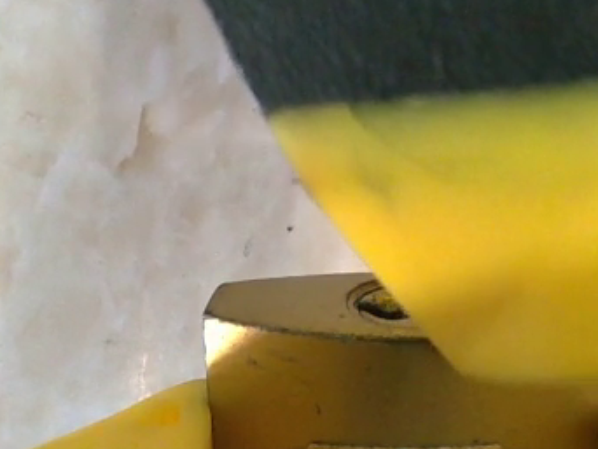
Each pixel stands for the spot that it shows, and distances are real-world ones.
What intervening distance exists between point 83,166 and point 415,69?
22.1 cm

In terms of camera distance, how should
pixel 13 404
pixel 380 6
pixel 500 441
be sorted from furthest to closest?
1. pixel 13 404
2. pixel 500 441
3. pixel 380 6

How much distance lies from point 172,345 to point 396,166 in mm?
224

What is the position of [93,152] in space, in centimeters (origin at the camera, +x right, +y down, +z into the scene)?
(-7.0, -2.5, 24.7)

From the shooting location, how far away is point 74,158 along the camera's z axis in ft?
0.807

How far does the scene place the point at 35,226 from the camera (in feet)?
0.804

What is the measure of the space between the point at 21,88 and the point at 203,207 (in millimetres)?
73

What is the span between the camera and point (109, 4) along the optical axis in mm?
244

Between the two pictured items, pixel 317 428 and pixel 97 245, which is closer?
pixel 317 428

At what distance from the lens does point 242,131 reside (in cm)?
25.7

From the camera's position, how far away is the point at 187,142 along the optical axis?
0.830 feet

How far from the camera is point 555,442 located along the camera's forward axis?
0.251ft

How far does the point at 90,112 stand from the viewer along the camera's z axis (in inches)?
9.68

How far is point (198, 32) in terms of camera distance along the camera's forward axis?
251 millimetres

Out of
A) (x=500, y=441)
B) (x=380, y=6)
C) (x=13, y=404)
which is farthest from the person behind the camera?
(x=13, y=404)

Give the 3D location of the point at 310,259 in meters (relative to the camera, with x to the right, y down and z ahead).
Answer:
(0.005, 0.013, 0.265)

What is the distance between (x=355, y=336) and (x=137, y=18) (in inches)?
7.91

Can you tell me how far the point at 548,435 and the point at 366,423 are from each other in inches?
0.81

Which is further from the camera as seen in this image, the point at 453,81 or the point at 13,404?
the point at 13,404

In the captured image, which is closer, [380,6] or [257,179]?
[380,6]

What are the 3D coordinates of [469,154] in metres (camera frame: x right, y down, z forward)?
(0.011, -0.004, 0.042)

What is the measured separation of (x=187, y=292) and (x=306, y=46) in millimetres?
221

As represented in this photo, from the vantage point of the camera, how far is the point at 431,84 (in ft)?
0.135
